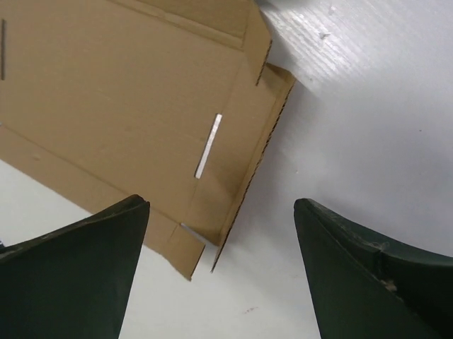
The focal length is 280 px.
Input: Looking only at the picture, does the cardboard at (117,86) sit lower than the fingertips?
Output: no
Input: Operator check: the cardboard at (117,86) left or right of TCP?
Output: left
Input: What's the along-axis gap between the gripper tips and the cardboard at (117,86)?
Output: 10.1 cm
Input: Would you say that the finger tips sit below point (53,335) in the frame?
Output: no
